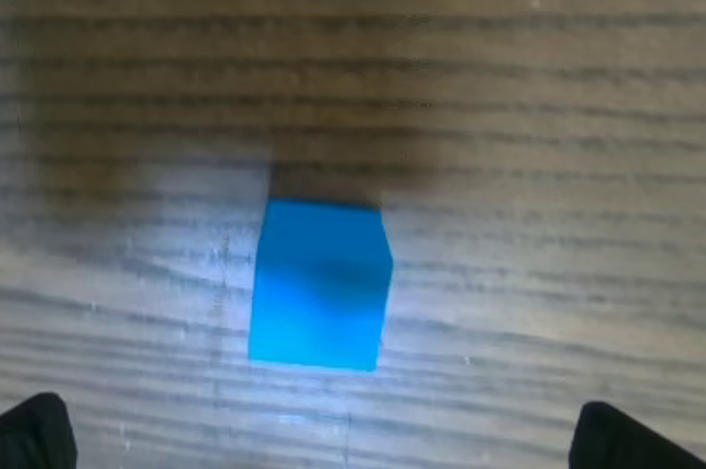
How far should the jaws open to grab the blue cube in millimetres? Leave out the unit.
26

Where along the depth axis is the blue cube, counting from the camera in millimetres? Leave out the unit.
122

